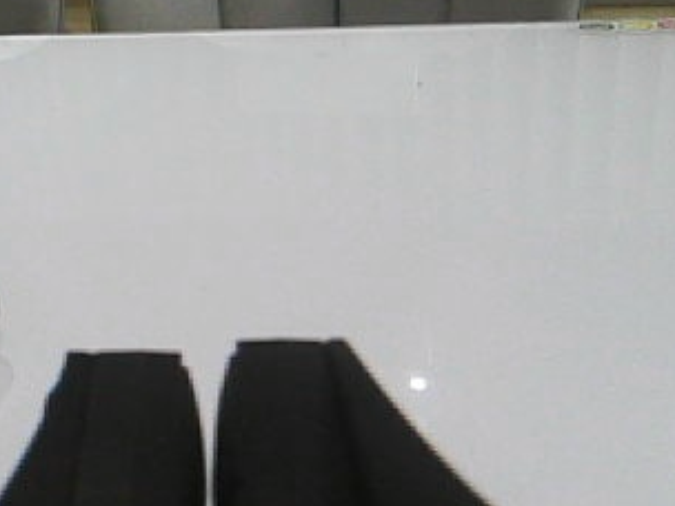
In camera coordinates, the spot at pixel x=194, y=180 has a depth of 63.3 cm.
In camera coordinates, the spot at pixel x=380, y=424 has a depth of 10.7 cm.
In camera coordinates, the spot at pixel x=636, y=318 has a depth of 50.7 cm.
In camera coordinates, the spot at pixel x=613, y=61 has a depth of 79.5 cm.
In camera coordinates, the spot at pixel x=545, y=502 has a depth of 40.4 cm.
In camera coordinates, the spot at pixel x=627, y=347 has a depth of 48.7 cm.
